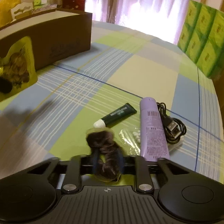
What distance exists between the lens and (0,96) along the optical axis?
0.433 feet

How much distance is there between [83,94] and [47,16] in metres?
0.41

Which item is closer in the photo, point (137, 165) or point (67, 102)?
point (137, 165)

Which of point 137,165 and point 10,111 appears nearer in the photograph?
point 137,165

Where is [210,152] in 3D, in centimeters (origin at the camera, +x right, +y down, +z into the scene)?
(20.5, 7.9, 19.7)

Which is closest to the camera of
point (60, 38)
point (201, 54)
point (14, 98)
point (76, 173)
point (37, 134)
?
point (76, 173)

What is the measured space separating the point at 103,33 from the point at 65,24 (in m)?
0.26

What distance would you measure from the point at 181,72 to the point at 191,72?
5.6 cm

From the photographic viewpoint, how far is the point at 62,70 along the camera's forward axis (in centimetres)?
28.3

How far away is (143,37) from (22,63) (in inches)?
19.98

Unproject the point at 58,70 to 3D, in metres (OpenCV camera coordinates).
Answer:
(-0.128, -0.103, 0.282)

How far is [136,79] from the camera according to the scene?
0.951 ft

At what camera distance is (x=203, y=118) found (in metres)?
0.25

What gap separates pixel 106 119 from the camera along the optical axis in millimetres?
203

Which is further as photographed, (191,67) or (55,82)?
(191,67)

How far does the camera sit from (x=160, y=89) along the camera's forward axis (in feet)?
0.92

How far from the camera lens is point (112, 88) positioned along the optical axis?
0.26m

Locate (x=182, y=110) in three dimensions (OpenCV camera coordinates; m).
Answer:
(0.155, -0.005, 0.252)

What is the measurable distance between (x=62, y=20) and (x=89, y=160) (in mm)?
299

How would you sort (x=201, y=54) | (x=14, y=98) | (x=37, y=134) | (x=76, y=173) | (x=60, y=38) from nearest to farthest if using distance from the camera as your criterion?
(x=76, y=173), (x=37, y=134), (x=14, y=98), (x=60, y=38), (x=201, y=54)

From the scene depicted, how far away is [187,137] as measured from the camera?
0.21m

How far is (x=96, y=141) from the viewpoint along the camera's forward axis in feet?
0.44

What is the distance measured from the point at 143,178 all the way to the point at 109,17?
162.6 centimetres
